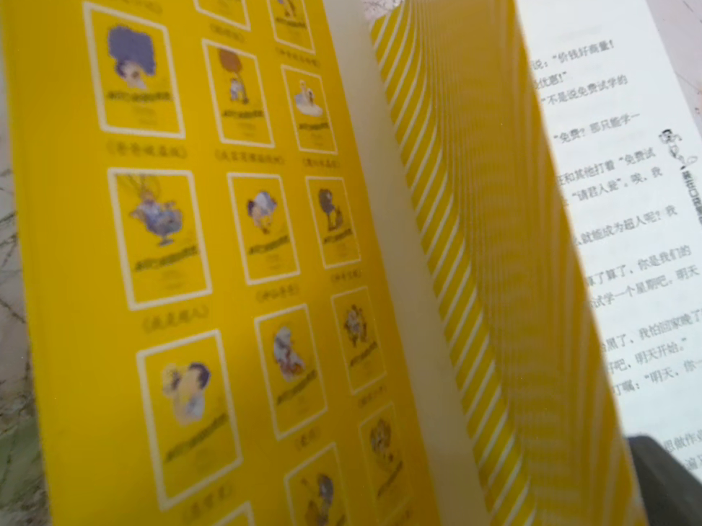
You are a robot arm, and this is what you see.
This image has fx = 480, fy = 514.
Checking the point at 322,187 against the point at 94,96, the farther from the camera turns out to be the point at 322,187.
The camera is separated from the point at 186,457 by 91 millimetres.
The scene depth at the point at 193,56 is 113 millimetres.
The estimated distance from the point at 299,7 to the point at 186,457 is 138 millimetres.
Between the point at 322,187 and the point at 193,56, the distance is 54 millimetres.
As for the point at 299,7 and the point at 195,511, the farther away is the point at 299,7.
The distance between the lens and the point at 6,390 is 154 millimetres.
